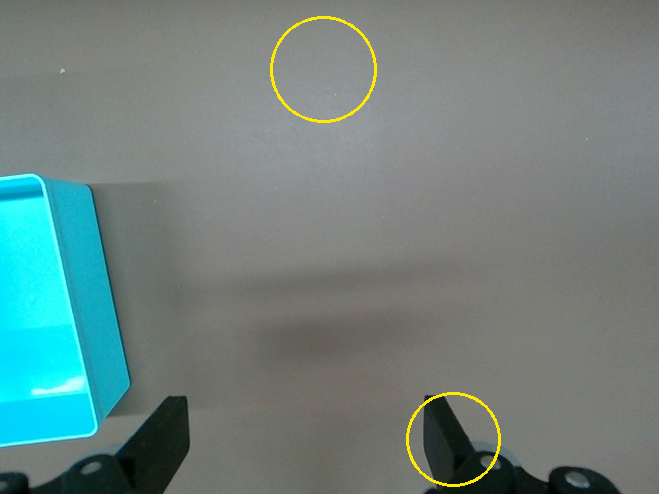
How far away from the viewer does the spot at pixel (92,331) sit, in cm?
~50.2 centimeters.
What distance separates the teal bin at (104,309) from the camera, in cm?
~53.5 centimeters.
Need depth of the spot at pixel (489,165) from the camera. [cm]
~53.5 centimeters.
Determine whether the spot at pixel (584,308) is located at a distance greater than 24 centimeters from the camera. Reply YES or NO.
YES.
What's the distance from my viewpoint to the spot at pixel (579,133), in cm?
~52.8 centimeters.
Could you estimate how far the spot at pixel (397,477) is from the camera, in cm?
~61.2 centimeters.
